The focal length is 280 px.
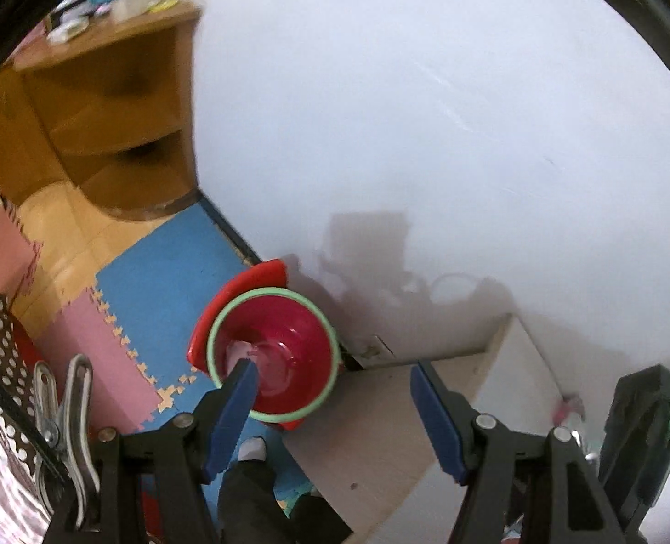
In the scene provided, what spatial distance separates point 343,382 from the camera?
33.62 inches

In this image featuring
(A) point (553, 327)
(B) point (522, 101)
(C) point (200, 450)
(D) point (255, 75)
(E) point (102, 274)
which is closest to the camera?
(C) point (200, 450)

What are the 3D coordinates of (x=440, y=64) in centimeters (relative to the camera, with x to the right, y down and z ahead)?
(10.8, -21.6, 21.7)

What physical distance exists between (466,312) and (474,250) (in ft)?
0.411

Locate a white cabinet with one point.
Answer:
[390, 437]

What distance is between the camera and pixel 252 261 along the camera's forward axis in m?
0.954

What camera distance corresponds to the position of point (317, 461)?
483mm

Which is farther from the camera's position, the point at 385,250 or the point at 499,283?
the point at 385,250

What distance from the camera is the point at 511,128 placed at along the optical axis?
0.703 ft

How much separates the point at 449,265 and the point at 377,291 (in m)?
0.196

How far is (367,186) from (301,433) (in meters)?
0.662

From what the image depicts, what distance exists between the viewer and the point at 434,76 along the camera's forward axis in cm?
23.1

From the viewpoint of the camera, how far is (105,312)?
2.429 feet

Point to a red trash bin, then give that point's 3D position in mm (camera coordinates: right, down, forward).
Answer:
[298,345], at (-89, 181, 672)

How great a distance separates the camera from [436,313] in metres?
0.476

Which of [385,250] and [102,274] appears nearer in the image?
[385,250]

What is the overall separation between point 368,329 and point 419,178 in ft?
1.473

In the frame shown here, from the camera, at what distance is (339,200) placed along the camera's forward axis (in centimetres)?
47.0

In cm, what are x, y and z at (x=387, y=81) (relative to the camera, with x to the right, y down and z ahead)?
(6.1, -22.4, 27.0)
